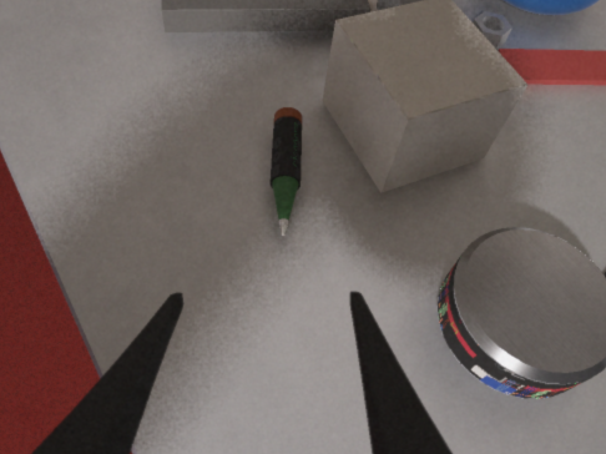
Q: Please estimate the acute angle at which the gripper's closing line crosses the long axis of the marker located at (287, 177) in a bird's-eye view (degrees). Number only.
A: 89
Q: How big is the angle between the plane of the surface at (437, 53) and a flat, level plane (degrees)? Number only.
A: 0
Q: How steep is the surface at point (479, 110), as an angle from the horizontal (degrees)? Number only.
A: 90
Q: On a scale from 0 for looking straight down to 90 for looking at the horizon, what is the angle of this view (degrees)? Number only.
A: 33
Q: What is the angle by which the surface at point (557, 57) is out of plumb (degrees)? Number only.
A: 90
